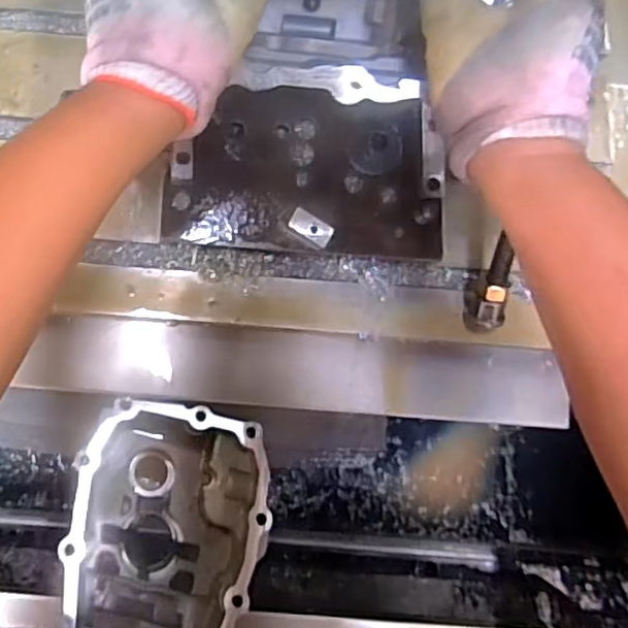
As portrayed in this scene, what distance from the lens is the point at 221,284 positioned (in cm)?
56.0

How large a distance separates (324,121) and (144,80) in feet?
0.94

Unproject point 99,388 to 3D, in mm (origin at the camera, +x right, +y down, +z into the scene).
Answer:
(-222, 74, 631)

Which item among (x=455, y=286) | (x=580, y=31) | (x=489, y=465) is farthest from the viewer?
(x=489, y=465)

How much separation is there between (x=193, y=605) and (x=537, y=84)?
59.7 centimetres

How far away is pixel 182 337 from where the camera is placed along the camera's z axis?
64.9 cm

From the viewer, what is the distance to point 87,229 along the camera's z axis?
0.946 ft

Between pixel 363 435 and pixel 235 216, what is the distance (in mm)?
476

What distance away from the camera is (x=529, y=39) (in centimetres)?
32.3

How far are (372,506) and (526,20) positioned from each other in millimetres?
842

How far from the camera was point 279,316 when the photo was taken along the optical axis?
1.926ft

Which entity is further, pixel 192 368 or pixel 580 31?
pixel 192 368

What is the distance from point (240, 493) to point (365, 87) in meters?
0.46

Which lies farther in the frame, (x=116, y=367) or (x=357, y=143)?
(x=116, y=367)

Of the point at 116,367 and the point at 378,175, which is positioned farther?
the point at 116,367

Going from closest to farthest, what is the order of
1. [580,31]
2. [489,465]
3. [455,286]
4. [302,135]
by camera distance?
[580,31] → [302,135] → [455,286] → [489,465]

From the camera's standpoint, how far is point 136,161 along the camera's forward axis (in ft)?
1.00

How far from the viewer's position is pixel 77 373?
0.62 meters

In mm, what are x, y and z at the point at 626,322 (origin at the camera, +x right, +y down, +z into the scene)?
(130, -1, 315)

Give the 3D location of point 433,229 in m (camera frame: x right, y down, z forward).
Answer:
(0.097, -0.079, 0.583)

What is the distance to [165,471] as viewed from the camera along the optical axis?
726 millimetres

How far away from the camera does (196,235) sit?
541mm

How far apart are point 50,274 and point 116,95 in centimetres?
9.3
